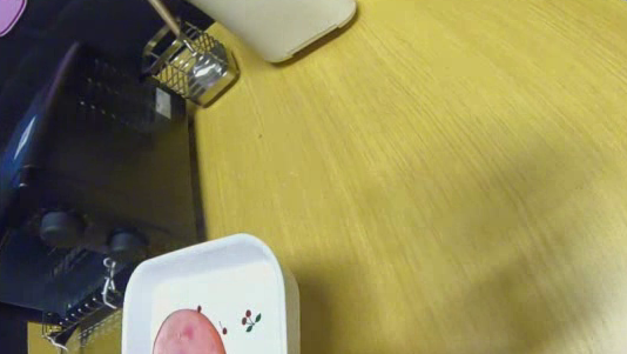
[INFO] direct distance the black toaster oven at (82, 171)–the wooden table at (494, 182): 0.31 meters
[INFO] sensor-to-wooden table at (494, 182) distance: 0.24 meters
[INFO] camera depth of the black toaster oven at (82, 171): 0.27 meters
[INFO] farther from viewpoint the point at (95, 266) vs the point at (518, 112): the point at (95, 266)
